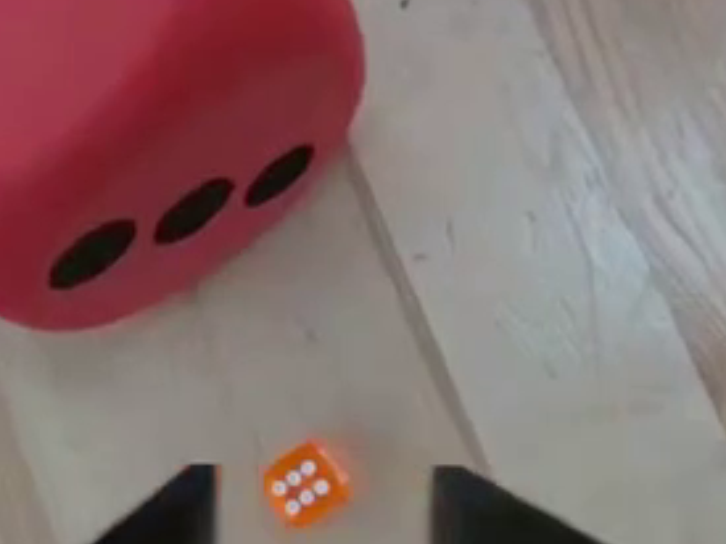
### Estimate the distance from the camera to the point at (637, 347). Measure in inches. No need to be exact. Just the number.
7

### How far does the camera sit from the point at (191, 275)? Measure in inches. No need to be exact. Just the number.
7

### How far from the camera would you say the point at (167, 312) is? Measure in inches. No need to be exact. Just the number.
7

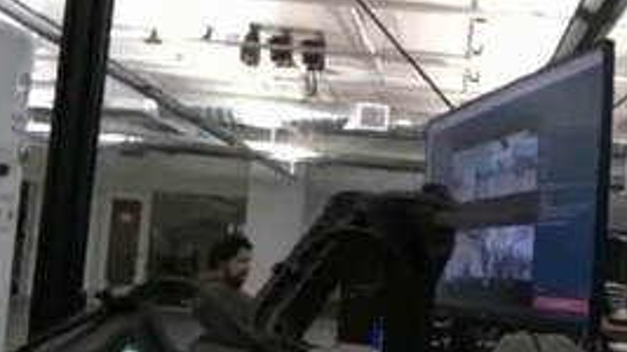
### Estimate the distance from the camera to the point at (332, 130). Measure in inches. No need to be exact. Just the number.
230

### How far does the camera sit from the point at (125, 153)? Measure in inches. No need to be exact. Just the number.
236

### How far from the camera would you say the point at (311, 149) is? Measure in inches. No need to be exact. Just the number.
232

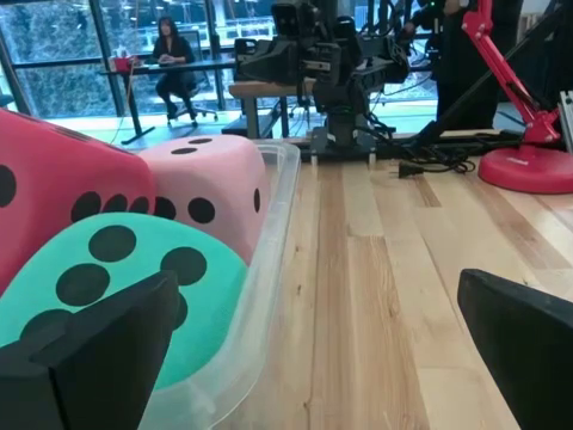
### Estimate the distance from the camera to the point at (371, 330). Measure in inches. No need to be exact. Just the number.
13

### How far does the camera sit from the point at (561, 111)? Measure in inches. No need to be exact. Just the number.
25

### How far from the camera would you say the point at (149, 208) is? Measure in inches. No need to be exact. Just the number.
9

